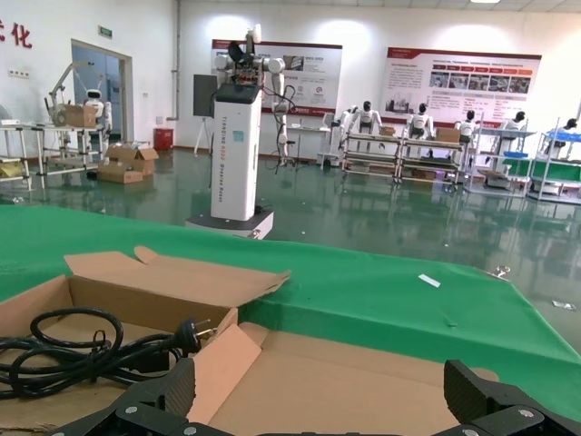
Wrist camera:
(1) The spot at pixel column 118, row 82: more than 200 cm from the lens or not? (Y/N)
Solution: Y
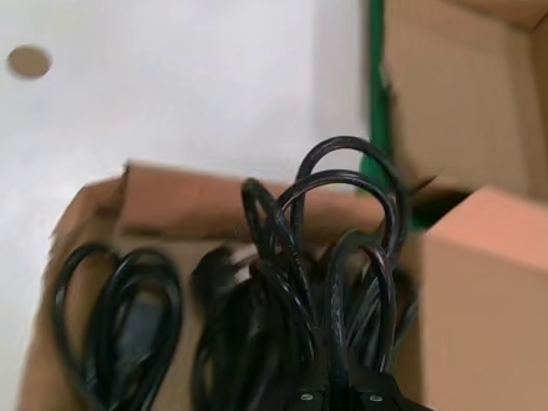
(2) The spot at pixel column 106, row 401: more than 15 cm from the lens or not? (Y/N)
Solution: Y
